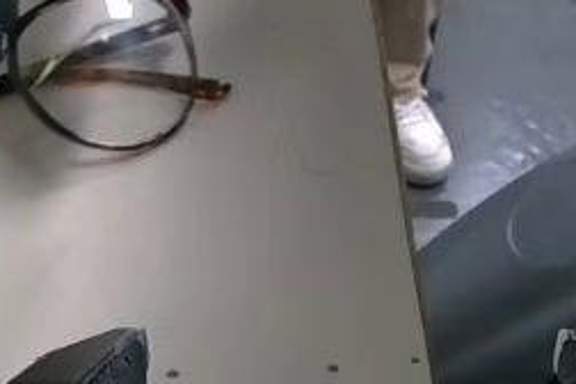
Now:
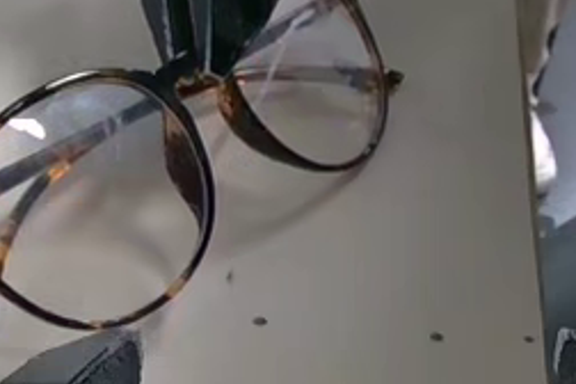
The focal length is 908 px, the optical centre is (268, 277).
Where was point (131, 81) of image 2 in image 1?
moved
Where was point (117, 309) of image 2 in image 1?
hidden
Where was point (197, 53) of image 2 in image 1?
moved
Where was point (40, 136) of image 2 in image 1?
moved
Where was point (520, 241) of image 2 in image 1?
[397, 270]
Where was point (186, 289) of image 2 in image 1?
hidden
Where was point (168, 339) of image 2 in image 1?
out of view
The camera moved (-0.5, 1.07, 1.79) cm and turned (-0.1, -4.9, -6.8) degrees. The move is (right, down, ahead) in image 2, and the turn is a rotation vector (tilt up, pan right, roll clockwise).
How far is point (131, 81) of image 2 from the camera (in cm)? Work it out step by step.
In image 1: it moved, so can't triangulate
Estimated depth ~ 20.1 cm
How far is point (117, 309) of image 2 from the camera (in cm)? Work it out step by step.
In image 1: hidden, so can't triangulate
Estimated depth ~ 18.6 cm
